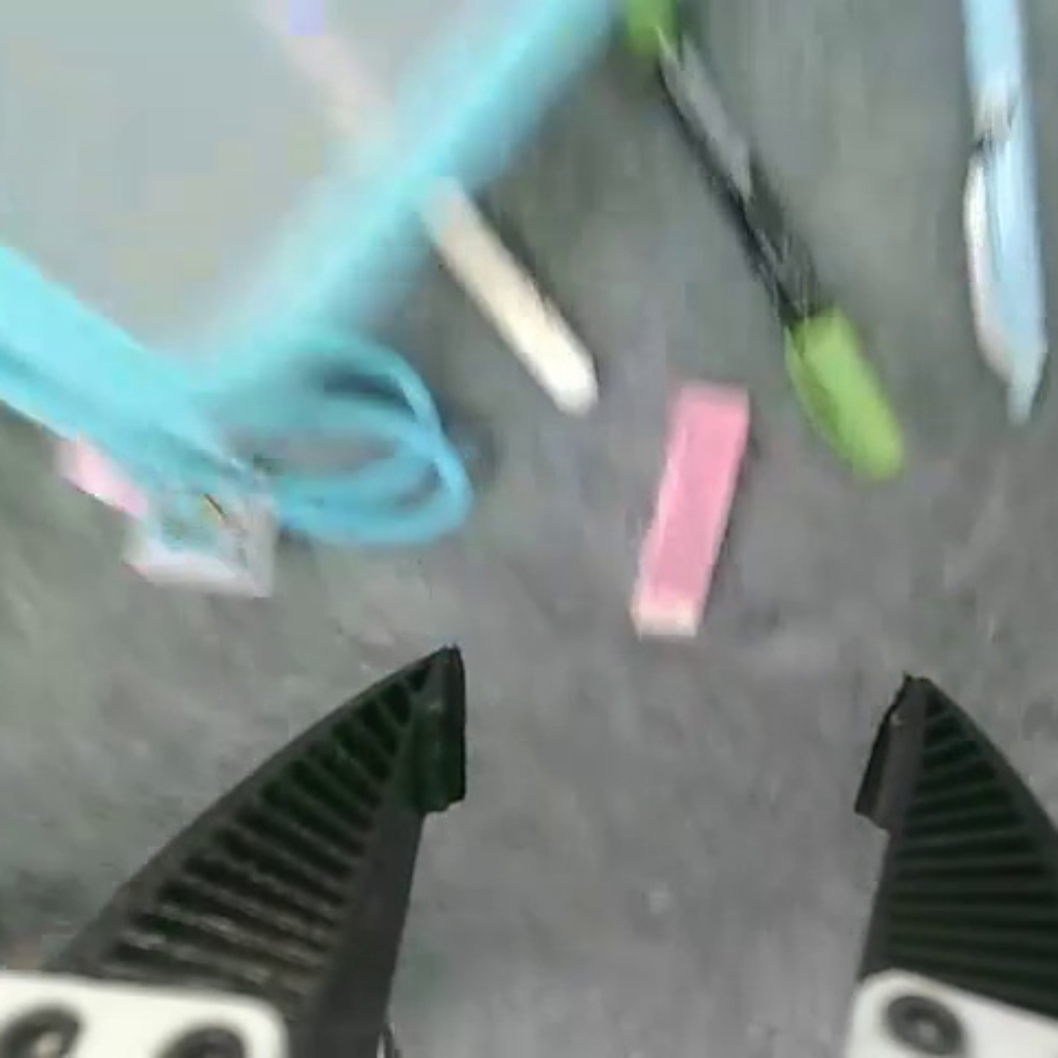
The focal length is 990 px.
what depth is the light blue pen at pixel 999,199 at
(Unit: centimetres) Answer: Around 23.1 cm.
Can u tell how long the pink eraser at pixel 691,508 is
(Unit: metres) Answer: 0.065 m, roughly.
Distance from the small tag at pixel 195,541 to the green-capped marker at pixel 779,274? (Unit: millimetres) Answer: I get 155 mm.
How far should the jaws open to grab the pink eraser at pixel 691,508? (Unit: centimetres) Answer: 1.8 cm wide.
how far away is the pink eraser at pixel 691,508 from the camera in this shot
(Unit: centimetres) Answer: It's 23.8 cm away.
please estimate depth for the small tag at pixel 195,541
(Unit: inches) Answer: The camera is 9.6 in from the small tag at pixel 195,541.
